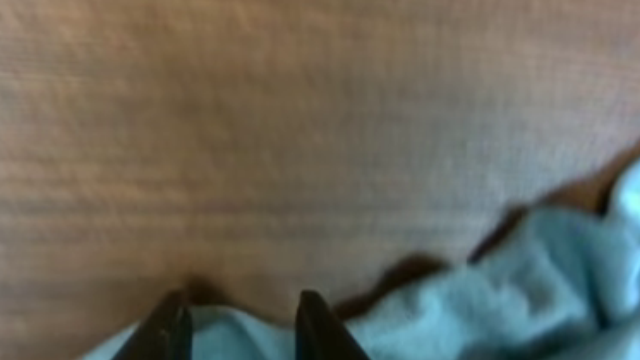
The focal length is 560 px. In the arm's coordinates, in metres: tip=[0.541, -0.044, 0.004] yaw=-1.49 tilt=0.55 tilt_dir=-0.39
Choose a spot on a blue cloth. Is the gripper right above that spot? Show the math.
Blue cloth: pixel (615, 324)
Where the gripper would land: (228, 301)
Gap right in the image ≈ 0.084 m
Gap up in the image ≈ -0.009 m
Image right, in the arm's axes = (cos(yaw), sin(yaw)) = (cos(-1.49), sin(-1.49)) = (0.081, -0.997)
Image up, in the arm's axes = (-sin(yaw), cos(yaw)) = (0.997, 0.081)
Move = gap right × image right + gap up × image up = 0.084 × (0.081, -0.997) + (-0.009) × (0.997, 0.081) = (-0.002, -0.084) m
Goal = tip + move = (0.541, -0.044) + (-0.002, -0.084) = (0.539, -0.128) m
Distance to move = √((-0.002)² + (-0.084)²) = 0.084 m
Lined up (within 0.02 m)? 0.084 ≥ 0.02, so no
